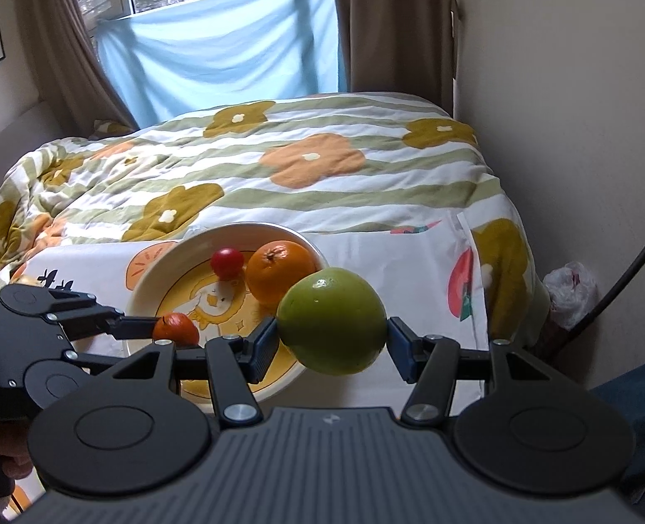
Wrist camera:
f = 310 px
Q1. What's the camera depth reading for the green apple seen at (332, 321), in millimeters? Roughly is fine.
A1. 122 millimetres

Q2. Guess how far pixel (300, 120) is from the lens. (in millimeters) Roughly is fine.
A2. 979 millimetres

Q3. how far apart the green apple seen at (332, 321) and pixel (420, 300)
(in millimeters) Roughly is fine.
A3. 173 millimetres

Q4. distance from pixel (238, 33) to pixel (339, 109), in millimeters? Roughly is fine.
A4. 749 millimetres

Q5. 100 millimetres: is pixel (285, 248) farther than that from the camera? (Y/N)
A5. Y

Q6. At what distance from the camera does pixel (238, 33) appear, in millimeters? Roughly is fine.
A6. 1158 millimetres

